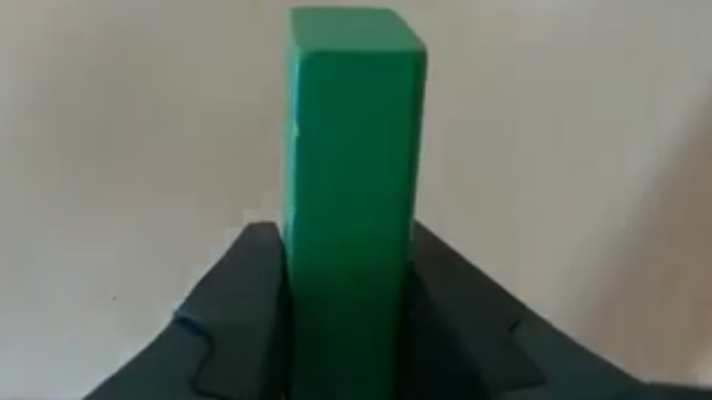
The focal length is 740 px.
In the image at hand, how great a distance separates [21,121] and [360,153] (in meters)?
0.134

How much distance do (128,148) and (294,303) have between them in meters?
0.114

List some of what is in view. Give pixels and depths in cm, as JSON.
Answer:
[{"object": "green bar block", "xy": [356, 173], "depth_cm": 8.1}]

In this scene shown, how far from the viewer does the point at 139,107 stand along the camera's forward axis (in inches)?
7.24

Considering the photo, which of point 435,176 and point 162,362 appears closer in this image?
point 162,362

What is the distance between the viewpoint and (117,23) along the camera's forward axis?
0.181 metres

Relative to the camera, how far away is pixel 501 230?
0.642 ft

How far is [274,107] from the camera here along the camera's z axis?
0.187 m

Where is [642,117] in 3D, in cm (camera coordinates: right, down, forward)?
(7.2, -2.2, 19.7)

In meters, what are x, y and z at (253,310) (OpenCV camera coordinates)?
(-0.011, 0.011, 0.077)

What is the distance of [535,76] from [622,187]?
0.118ft

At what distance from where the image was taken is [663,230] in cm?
20.0

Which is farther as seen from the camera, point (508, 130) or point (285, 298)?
point (508, 130)

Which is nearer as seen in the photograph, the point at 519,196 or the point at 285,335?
the point at 285,335

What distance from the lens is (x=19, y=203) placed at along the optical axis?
0.183 meters

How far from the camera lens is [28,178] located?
7.19 inches

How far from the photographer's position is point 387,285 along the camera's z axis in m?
0.087

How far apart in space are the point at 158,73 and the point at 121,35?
14 mm
